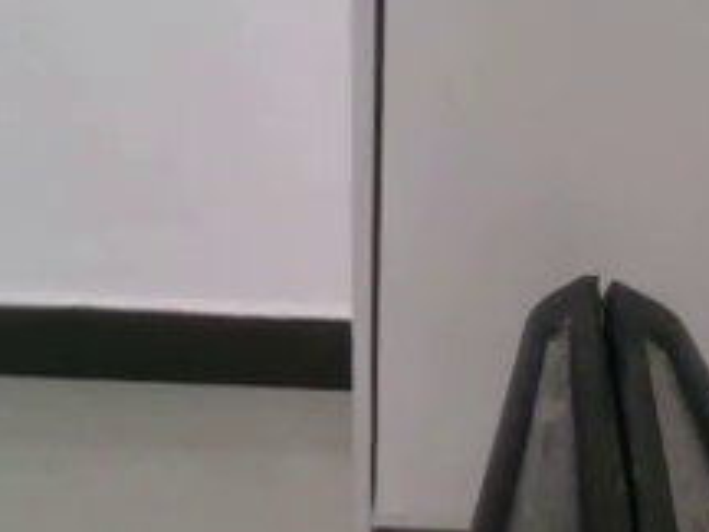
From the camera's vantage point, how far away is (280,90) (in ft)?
2.670

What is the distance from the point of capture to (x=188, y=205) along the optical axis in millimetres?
871

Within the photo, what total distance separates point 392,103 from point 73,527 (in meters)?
0.496

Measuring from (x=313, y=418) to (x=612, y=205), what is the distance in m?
0.448

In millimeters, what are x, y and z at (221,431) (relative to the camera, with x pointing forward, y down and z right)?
(901, 139, -108)

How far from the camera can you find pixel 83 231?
35.06 inches

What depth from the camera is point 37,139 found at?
33.41 inches

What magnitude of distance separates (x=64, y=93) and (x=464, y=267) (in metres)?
0.406

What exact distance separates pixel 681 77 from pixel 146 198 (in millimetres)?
497

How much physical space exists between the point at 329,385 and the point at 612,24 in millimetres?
529

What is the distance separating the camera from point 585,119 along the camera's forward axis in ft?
1.632

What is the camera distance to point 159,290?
3.011 ft

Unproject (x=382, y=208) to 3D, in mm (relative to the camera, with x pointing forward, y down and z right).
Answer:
(529, -28, 15)

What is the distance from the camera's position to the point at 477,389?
590mm

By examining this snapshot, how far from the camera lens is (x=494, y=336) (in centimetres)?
57.0

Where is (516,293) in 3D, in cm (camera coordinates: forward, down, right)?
(55.6, 1.5, 8.6)

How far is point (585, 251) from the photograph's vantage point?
0.539 m

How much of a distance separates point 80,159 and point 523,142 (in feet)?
1.482
